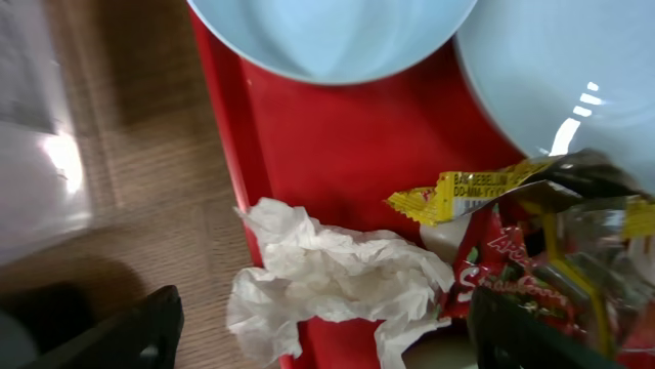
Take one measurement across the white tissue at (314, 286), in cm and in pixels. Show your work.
True size ≈ 7.9 cm
Endpoints: (236, 277), (431, 301)
Size in pixels = √((431 − 236)² + (301 − 277)²) = 196 px
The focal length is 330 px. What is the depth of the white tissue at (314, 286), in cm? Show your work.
Distance = focal length × true size / size in pixels = 330 × 7.9 / 196 = 13.3 cm
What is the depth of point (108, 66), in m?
0.160
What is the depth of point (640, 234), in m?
0.110
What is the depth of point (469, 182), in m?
0.121
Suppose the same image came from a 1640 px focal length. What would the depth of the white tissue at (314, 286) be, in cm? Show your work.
Distance = focal length × true size / size in pixels = 1640 × 7.9 / 196 = 66.1 cm
